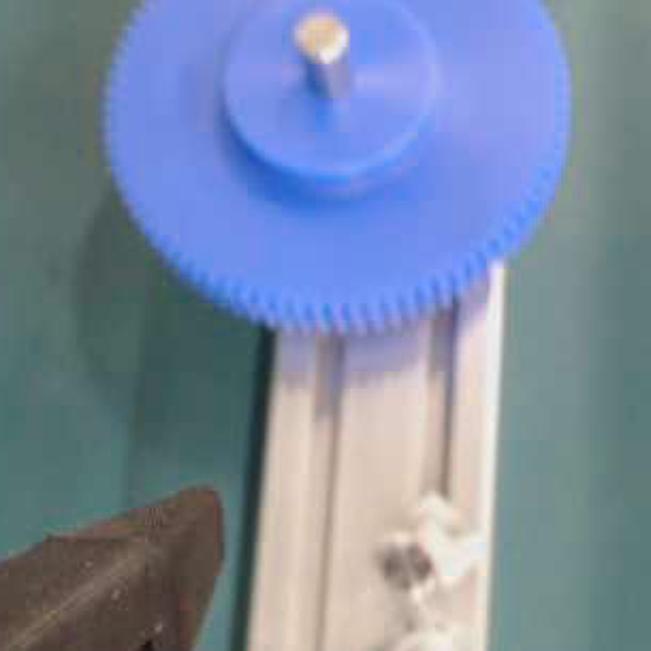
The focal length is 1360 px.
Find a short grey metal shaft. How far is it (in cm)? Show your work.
Location: (323, 37)
Opposite edges: (320, 13), (325, 94)
Size in the image = √((325 - 320)² + (94 - 13)²) = 81 px
True size ≈ 1.9 cm
Depth = focal length × true size / size in the image = 1360 × 1.9 / 81 = 31.9 cm
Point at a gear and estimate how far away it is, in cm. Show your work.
Location: (342, 205)
Opposite edges: (107, 148), (566, 148)
Size in the image = 566 - 107 = 459 px
True size ≈ 11.8 cm
Depth = focal length × true size / size in the image = 1360 × 11.8 / 459 = 35.0 cm
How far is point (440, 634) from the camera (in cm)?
33.6
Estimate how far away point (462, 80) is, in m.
0.35
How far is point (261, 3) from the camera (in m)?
0.35
